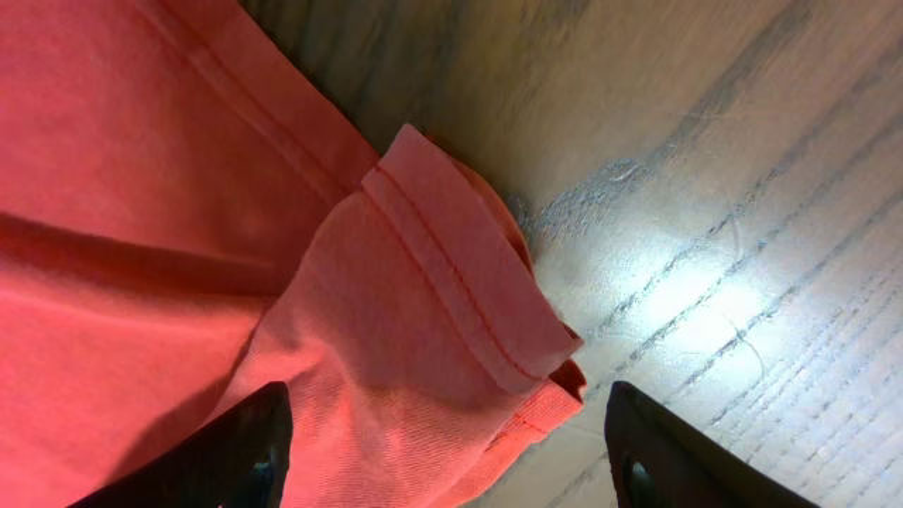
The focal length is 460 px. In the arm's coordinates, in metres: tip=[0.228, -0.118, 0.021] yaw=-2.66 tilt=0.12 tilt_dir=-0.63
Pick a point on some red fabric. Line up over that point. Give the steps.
Red fabric: pixel (220, 267)
Where the gripper would land: (446, 420)
Error right in the image ≈ -0.063 m
Error up in the image ≈ 0.019 m
Image right, in the arm's axes = (cos(yaw), sin(yaw)) = (cos(-2.66), sin(-2.66)) = (-0.886, -0.463)
Image up, in the arm's axes = (-sin(yaw), cos(yaw)) = (0.463, -0.886)
Move = error right * image right + error up * image up = -0.063 * (-0.886, -0.463) + 0.019 * (0.463, -0.886) = (0.065, 0.012) m
New position = tip + move = (0.228, -0.118) + (0.065, 0.012) = (0.293, -0.106) m
Length of the move = sqrt(0.065^2 + 0.012^2) = 0.066 m
Lined up before moving (within 0.02 m)? 0.066 >= 0.02, so no
